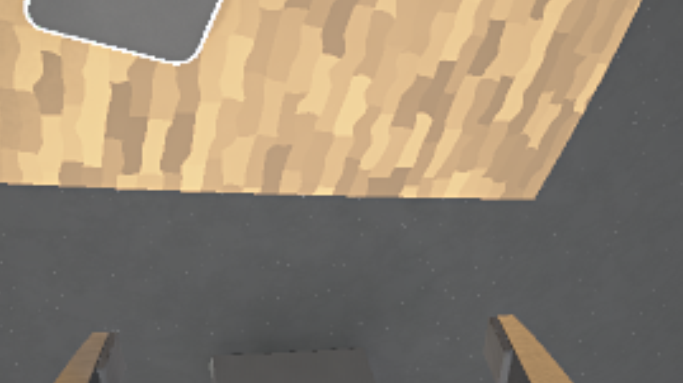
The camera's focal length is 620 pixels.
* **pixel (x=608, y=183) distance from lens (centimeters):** 196.6
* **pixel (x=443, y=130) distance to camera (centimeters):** 32.1
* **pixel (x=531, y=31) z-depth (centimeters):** 29.2
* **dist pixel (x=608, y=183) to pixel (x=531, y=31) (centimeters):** 185.8
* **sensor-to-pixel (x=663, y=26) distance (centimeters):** 154.9
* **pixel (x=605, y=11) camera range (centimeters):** 29.5
